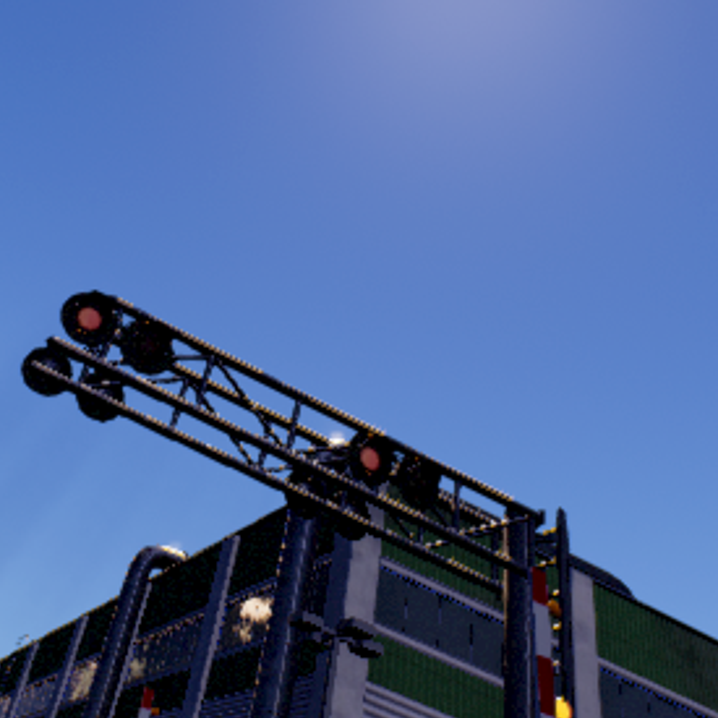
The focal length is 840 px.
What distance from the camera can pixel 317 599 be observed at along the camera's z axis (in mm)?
25361

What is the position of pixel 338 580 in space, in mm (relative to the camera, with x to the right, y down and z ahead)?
(-829, 5936, 24154)

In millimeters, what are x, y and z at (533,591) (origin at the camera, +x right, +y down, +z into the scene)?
(2045, 2830, 11482)

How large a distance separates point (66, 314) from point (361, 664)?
1611 cm

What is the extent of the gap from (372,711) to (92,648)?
21.7 metres

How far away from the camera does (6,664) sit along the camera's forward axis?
2076 inches

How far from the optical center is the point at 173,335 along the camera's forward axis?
427 inches

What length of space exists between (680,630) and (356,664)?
44.1 ft

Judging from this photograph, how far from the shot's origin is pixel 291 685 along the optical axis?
2269cm

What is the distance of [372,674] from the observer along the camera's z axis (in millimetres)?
23389

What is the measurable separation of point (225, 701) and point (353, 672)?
6277 mm

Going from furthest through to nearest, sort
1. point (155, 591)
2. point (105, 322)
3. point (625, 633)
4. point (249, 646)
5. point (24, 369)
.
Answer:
point (155, 591)
point (625, 633)
point (249, 646)
point (24, 369)
point (105, 322)

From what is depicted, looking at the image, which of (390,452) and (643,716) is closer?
(390,452)

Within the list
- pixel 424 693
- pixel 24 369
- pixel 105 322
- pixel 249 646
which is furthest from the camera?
pixel 249 646

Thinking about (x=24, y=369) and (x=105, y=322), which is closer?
(x=105, y=322)

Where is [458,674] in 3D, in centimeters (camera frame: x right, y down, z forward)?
(238, 843, 2505)

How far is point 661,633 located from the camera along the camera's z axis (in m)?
30.7

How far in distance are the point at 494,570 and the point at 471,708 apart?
42.1 feet

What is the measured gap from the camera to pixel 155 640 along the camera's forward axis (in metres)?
34.3

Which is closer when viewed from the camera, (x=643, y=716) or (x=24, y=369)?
(x=24, y=369)

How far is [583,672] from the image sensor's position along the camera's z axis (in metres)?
27.6

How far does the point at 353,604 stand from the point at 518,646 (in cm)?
1157

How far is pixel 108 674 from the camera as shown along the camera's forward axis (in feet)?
109
